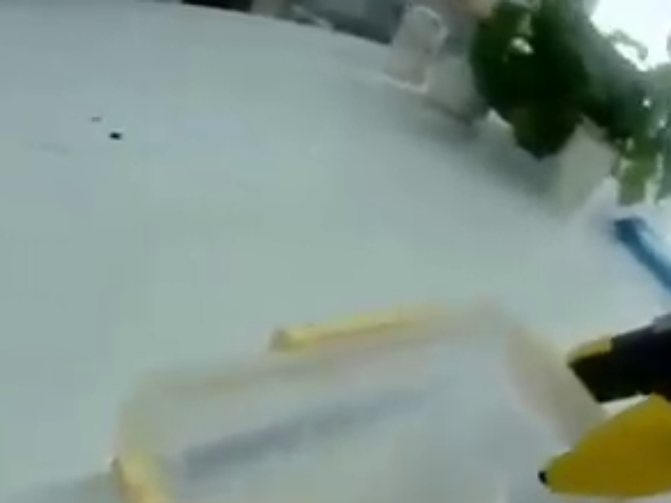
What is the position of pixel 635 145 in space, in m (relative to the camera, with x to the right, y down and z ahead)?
(0.422, -0.165, 0.590)

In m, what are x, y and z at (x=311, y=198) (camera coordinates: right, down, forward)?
(-0.018, -0.041, 0.374)

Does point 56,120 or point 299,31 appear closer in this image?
point 56,120

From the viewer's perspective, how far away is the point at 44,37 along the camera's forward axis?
1.637 feet

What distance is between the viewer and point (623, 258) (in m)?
0.595

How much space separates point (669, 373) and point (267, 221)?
0.257 meters

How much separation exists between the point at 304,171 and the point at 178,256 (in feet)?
0.551

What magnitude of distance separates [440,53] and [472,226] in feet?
1.582

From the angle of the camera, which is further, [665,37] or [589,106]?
[665,37]

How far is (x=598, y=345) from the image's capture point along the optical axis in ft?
0.661

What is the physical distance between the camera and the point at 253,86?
21.40 inches

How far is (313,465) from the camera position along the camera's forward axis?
0.172 m

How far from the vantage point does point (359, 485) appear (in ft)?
0.562

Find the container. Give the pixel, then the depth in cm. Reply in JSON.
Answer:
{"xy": [341, 497], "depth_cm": 16.5}

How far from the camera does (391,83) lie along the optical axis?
811mm

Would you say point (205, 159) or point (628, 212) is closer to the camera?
point (205, 159)

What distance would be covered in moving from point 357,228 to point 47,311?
8.86 inches

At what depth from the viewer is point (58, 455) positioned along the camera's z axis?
0.153 meters
